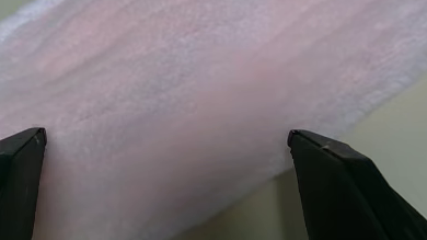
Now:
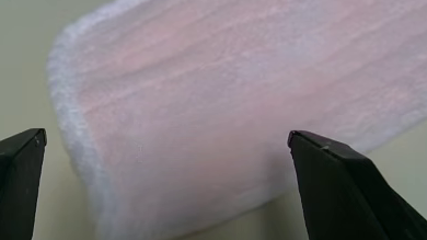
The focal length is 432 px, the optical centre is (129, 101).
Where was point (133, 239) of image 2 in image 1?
out of view
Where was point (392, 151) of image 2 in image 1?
[354, 141]
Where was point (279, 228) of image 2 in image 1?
out of view
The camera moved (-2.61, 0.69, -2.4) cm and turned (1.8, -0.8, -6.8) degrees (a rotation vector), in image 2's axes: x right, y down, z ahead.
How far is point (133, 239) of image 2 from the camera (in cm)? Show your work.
In image 1: out of view, so can't triangulate
Estimated depth: about 16.6 cm
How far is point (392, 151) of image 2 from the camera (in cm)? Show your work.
In image 1: (354, 141)
Lens distortion: small
Without the rotation = (354, 141) rotated by (-1.8, 0.8, 6.8) degrees = (355, 182)
Parallax in x = 355 - 392 = -37 px
Pixels from centre = 355 - 129 = 226 px
Depth = (focal length * move right - pixels from centre * move ahead) / parallax = (432 * (-2.61) - 226 * (-2.4)) / (-37) = (-1127.52 - (-542.4)) / (-37) = -585.12 / (-37) = 15.8 cm
